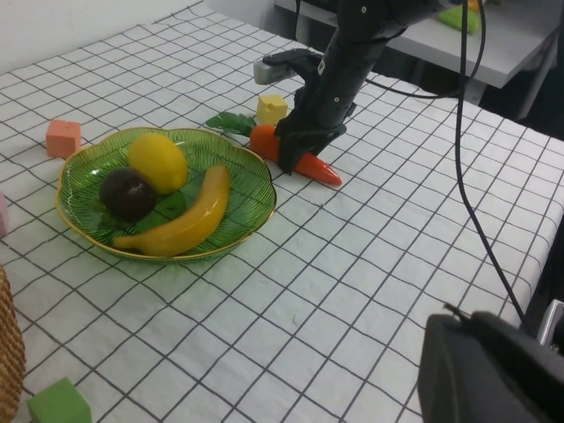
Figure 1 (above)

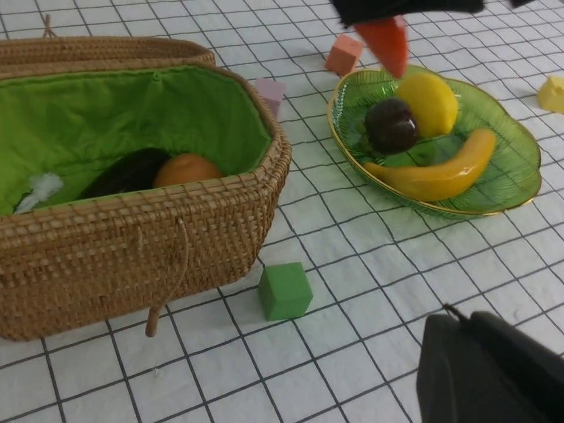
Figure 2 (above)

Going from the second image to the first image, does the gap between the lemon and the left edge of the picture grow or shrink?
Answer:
shrink
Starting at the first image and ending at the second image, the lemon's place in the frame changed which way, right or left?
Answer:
right
